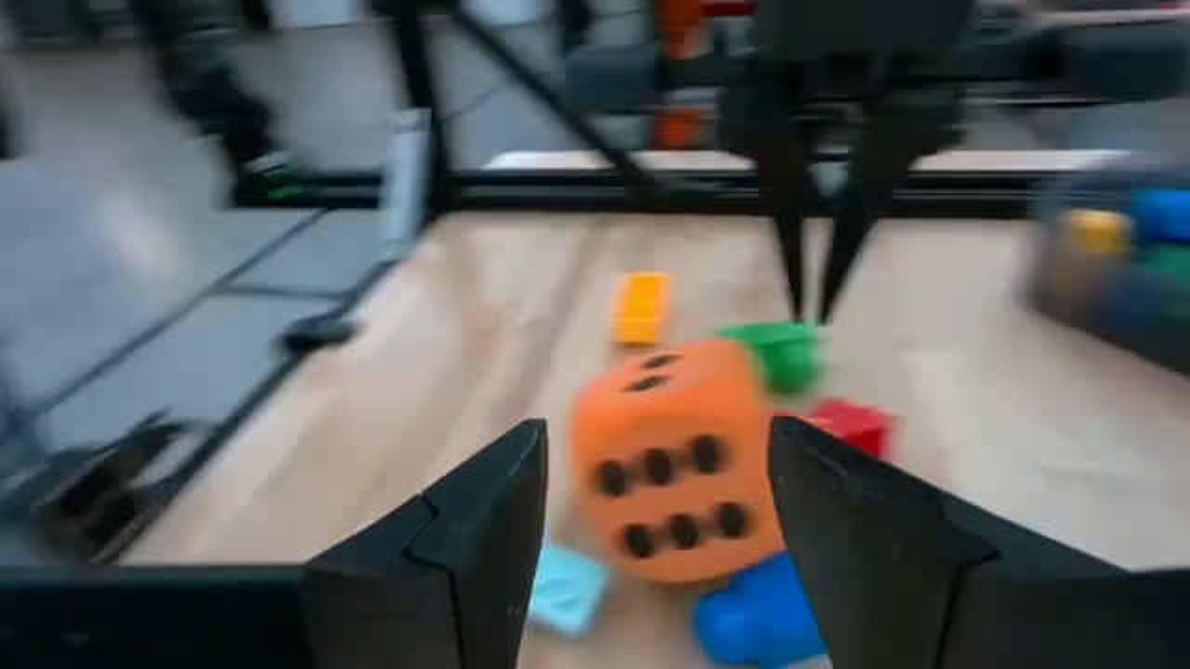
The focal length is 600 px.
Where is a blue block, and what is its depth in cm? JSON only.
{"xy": [571, 577], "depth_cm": 26.8}
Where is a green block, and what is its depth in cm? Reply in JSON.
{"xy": [783, 342], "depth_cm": 36.3}
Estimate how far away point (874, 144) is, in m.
0.20
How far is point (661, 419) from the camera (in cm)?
22.8
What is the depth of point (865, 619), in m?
0.07
